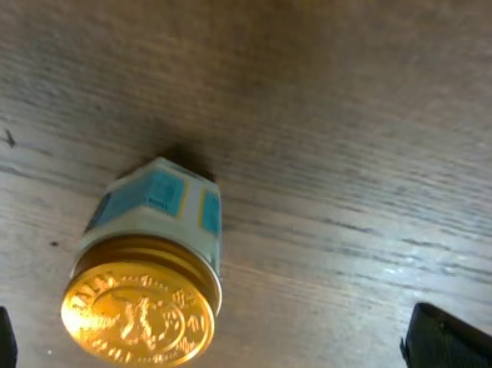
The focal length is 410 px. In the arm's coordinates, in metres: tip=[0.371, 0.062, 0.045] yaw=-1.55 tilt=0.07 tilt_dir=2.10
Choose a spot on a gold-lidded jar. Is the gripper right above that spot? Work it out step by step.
Gold-lidded jar: at (142, 301)
Going straight down, the gripper lands at: (210, 310)
Offset right in the image ≈ -0.017 m
Offset up in the image ≈ 0.003 m
Image right, in the arm's axes = (cos(yaw), sin(yaw)) = (cos(-1.55), sin(-1.55)) = (0.021, -1.000)
Image up, in the arm's axes = (-sin(yaw), cos(yaw)) = (1.000, 0.021)
Move = offset right × image right + offset up × image up = -0.017 × (0.021, -1.000) + 0.003 × (1.000, 0.021) = (0.003, 0.017) m
Goal = tip + move = (0.371, 0.062) + (0.003, 0.017) = (0.374, 0.079) m
Distance to move = √(0.003² + 0.017²) = 0.017 m
Lined up (within 0.02 m)? 0.017 < 0.02, so yes
